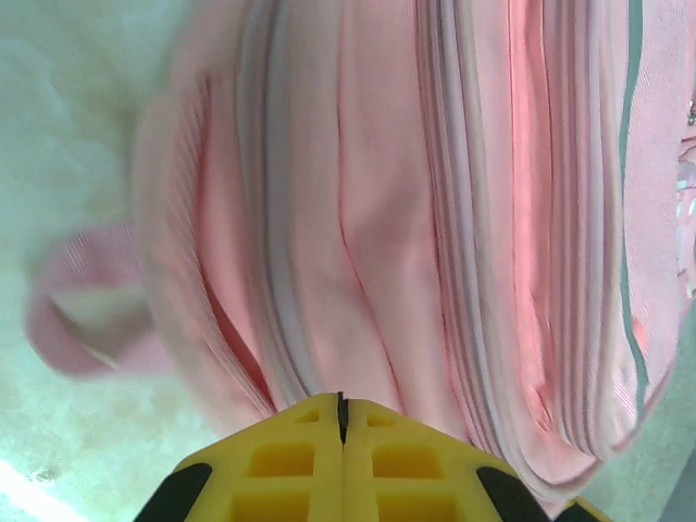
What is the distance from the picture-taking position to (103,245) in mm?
169

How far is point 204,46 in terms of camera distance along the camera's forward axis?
173mm

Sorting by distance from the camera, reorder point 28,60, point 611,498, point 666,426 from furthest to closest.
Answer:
point 666,426
point 611,498
point 28,60

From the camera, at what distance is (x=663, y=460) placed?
63.4cm

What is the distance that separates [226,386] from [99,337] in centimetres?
5.7

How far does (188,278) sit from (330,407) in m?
0.117

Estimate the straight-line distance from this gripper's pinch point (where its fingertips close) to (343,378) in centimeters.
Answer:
9.7

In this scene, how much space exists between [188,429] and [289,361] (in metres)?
0.060

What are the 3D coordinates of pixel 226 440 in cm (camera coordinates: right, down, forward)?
(-1.9, 2.9, 7.1)

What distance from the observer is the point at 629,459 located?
1.802 ft

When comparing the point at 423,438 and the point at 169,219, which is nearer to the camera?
the point at 423,438

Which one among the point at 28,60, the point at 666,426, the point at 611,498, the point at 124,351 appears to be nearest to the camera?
the point at 28,60

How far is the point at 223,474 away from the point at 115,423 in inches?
5.79

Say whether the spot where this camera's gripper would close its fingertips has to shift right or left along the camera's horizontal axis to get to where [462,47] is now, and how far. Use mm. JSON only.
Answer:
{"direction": "right", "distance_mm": 45}

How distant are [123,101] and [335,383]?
0.145m

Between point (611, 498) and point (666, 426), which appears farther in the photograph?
point (666, 426)

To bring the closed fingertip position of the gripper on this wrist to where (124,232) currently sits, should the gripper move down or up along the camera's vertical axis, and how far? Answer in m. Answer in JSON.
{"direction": "up", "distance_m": 0.047}

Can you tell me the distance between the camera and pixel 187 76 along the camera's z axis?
0.173m

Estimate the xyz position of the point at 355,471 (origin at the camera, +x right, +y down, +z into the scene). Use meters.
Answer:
(0.002, 0.030, 0.063)

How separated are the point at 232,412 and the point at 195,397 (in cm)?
1.8

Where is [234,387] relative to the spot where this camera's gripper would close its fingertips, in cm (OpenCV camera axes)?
(-4.9, 2.2, 10.1)

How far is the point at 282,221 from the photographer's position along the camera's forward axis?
0.597 feet

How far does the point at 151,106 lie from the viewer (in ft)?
0.563

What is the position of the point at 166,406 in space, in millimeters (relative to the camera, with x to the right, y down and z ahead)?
(-78, 64, 191)

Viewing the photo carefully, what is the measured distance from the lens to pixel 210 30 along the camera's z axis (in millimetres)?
174

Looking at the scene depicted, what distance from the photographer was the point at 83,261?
0.543ft
